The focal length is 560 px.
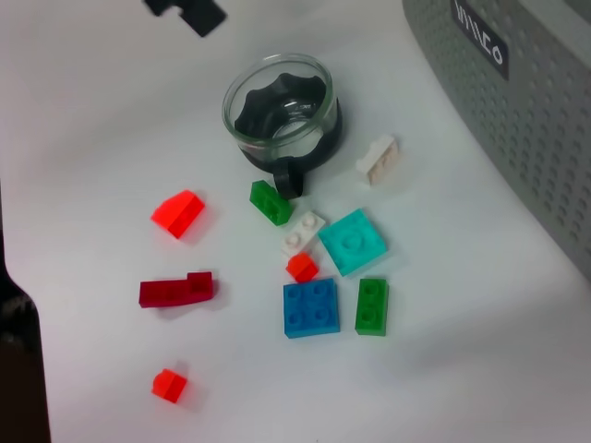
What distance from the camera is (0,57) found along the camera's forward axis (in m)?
0.570

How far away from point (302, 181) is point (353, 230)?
52 millimetres

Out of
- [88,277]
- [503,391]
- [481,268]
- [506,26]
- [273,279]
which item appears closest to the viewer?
[506,26]

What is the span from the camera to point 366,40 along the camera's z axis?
1.408 ft

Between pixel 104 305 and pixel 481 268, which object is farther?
pixel 104 305

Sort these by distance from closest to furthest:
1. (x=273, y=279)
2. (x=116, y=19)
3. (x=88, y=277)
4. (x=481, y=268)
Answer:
(x=481, y=268)
(x=273, y=279)
(x=88, y=277)
(x=116, y=19)

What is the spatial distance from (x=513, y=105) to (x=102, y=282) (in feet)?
0.948

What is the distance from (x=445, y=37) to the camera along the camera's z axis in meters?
0.316

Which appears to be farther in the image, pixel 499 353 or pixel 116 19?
pixel 116 19

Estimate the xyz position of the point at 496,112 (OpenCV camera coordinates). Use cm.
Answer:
(9.9, -5.7, 28.7)

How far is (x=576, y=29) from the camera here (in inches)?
7.28

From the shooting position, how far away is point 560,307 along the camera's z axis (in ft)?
0.969

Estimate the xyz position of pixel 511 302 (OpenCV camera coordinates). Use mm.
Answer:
(113, 42, 304)

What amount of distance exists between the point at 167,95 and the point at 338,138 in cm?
17.2

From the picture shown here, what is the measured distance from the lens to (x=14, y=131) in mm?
507

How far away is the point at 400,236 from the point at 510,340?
86 millimetres

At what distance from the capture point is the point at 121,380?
13.92 inches

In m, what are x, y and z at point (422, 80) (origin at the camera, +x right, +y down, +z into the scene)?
(0.085, -0.101, 0.394)

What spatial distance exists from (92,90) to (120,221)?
151 millimetres

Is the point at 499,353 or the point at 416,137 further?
the point at 416,137

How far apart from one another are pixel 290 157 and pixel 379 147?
58mm

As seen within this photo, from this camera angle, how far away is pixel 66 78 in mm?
520

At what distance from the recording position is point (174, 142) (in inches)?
17.29
